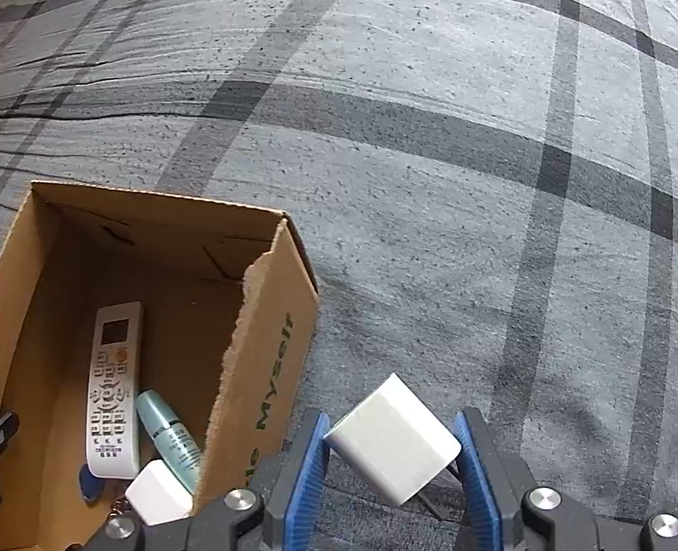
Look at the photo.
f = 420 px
Operator: How far back from the lens is the open cardboard box at (266, 384)? [inches] Format: JSON
Robot: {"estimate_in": 8.3}
Operator: Compute the depth of the spot at pixel (127, 101) in camera coordinates. [inches] Format: JSON
Robot: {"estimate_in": 16.3}
Operator: Looking at this photo, what's the depth of the grey plaid cover at (536, 147)? [inches] Format: JSON
Robot: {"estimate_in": 13.0}
Operator: I want to know how far the teal bottle at (166, 431) is from the camera. [inches] Format: JSON
Robot: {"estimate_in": 9.8}
